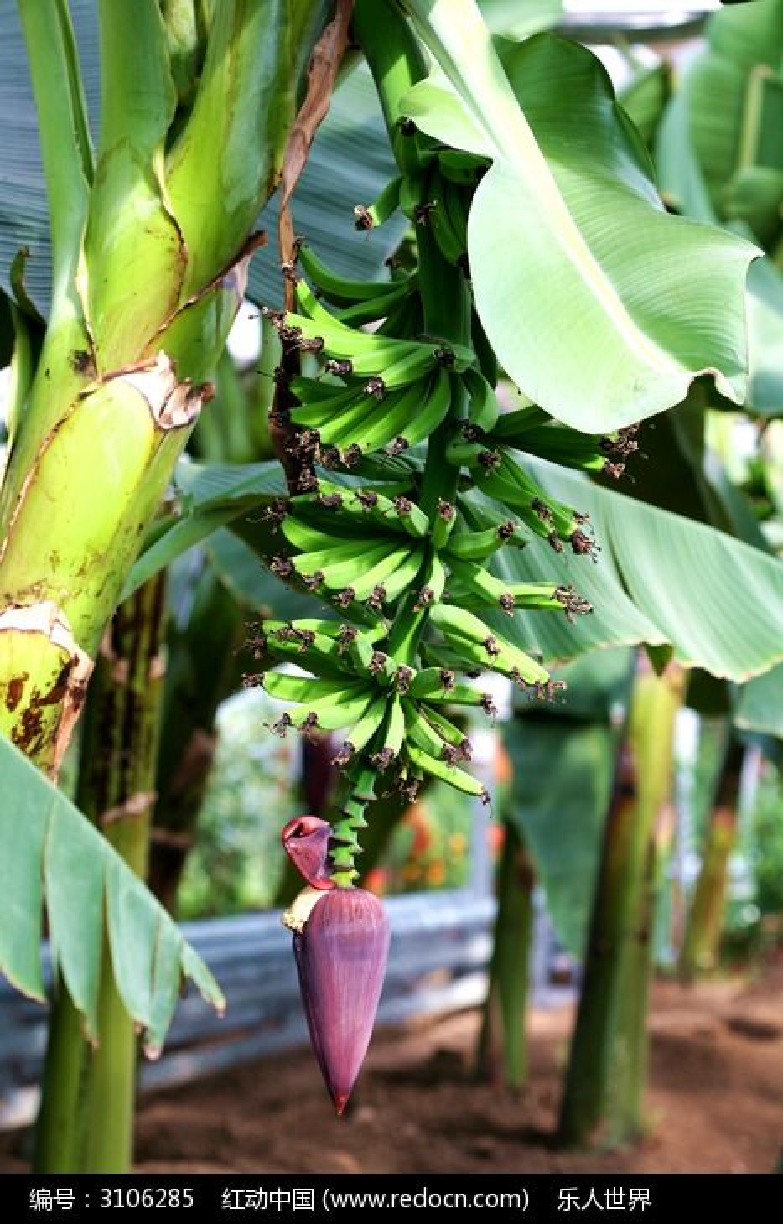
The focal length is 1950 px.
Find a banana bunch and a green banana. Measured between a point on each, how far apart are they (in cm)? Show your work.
Banana bunch: at (401, 512), depth ≈ 184.0 cm
Green banana: at (485, 644), depth ≈ 185.2 cm
Gap across the image ≈ 14.9 cm
Depth gap = 185.2 − 184.0 = 1.2 cm
Total distance = √(gap across the image² + depth gap²) = √(14.9² + 1.2²) = 14.9 cm
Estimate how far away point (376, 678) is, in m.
1.838
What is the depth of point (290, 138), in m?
1.944
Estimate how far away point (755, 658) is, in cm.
272.6
